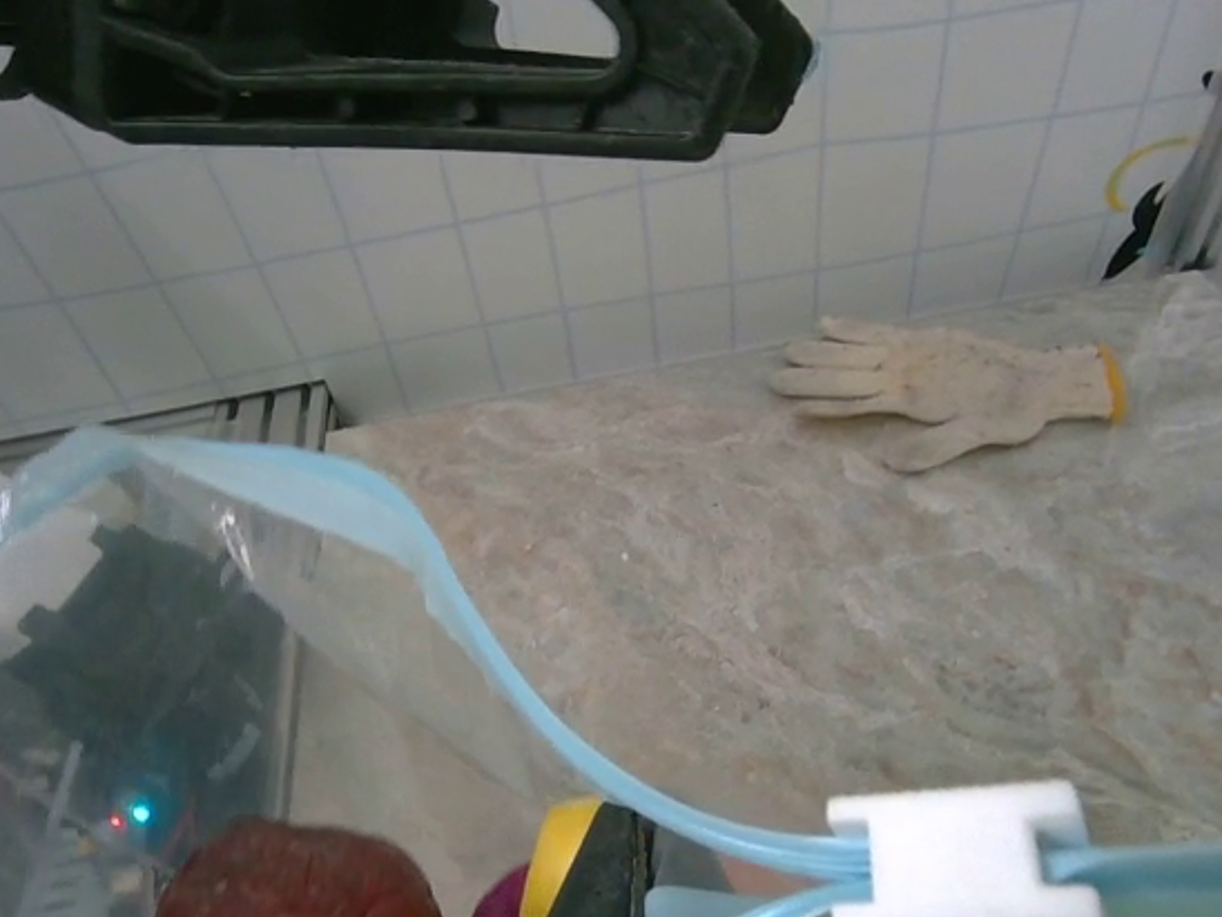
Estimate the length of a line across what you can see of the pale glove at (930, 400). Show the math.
True size ≈ 23.7 cm
Edge pixels: (772, 386), (1120, 418)
Apparent size = √((1120 - 772)² + (418 - 386)²) = 349 px
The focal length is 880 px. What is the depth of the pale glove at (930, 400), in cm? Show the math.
Distance from the camera = focal length × true size / apparent size = 880 × 23.7 / 349 = 59.8 cm
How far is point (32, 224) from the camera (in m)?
0.57
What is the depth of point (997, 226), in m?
0.71
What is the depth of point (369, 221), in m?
0.61
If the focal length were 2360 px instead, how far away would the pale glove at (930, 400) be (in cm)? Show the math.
Distance from the camera = focal length × true size / apparent size = 2360 × 23.7 / 349 = 160.3 cm
